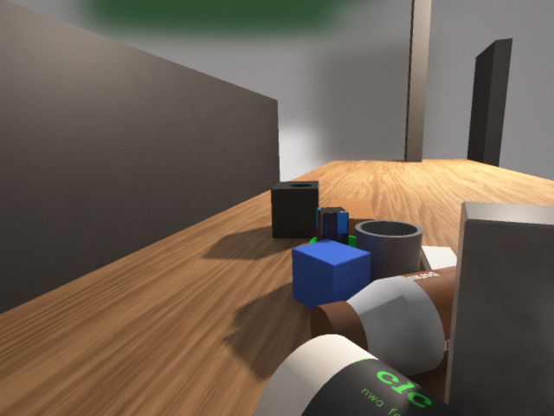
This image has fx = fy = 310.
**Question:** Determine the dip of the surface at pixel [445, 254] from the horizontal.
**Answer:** ~0°

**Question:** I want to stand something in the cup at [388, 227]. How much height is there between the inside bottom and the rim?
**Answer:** ~0.033 meters

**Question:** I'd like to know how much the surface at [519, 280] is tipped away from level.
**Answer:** ~90°

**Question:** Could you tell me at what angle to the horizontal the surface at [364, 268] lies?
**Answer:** ~90°

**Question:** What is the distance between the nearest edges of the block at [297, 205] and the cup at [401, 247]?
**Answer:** ~0.091 meters

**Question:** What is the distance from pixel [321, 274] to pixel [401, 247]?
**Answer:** ~0.065 meters

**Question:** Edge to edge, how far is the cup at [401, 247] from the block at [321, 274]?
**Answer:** ~0.019 meters

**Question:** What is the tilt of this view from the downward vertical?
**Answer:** ~78°

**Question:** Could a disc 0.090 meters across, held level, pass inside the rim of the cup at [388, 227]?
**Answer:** no

